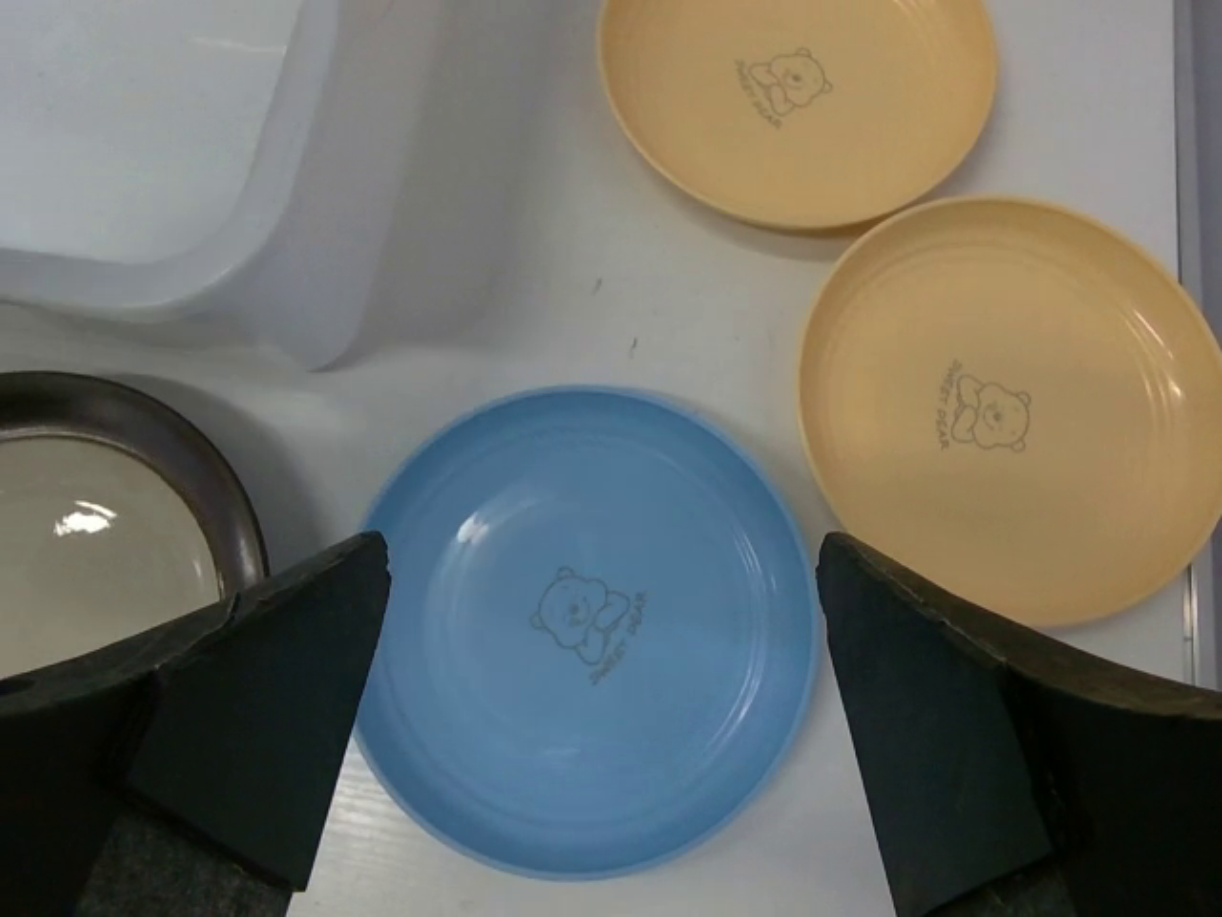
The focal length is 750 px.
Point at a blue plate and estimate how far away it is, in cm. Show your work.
Pixel: (592, 677)
Endpoints: (579, 877), (603, 390)
Span in pixels = sqrt((603 - 579)^2 + (877 - 390)^2) = 488 px
Actual span ≈ 20.1 cm
Depth = focal length * actual span / span in pixels = 750 * 20.1 / 488 = 30.9 cm
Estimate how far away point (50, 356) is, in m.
0.352
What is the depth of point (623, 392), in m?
0.334
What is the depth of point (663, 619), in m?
0.332
